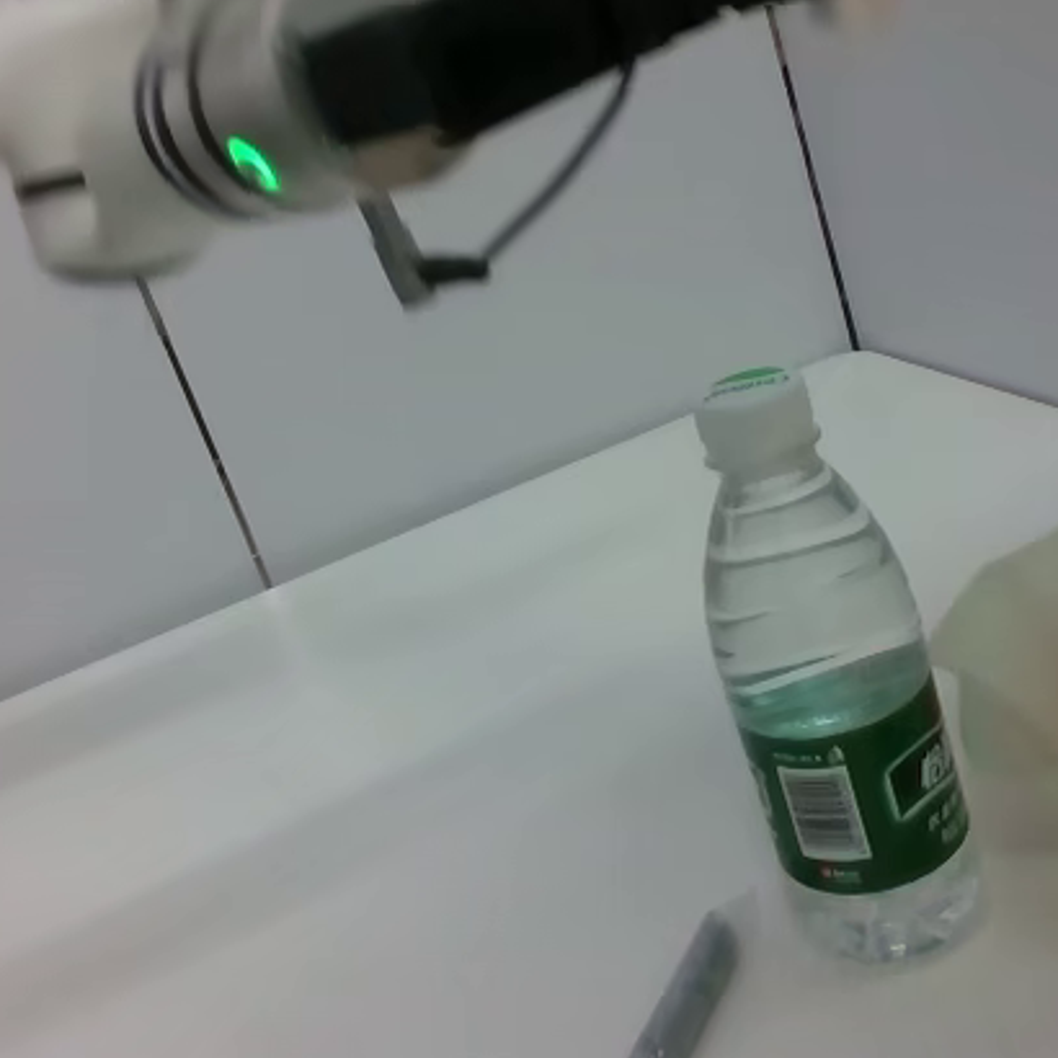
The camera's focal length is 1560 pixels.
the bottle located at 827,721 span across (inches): 2
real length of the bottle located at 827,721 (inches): 7
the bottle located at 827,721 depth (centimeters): 44
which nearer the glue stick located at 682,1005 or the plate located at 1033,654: glue stick
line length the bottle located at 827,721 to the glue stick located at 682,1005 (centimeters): 10
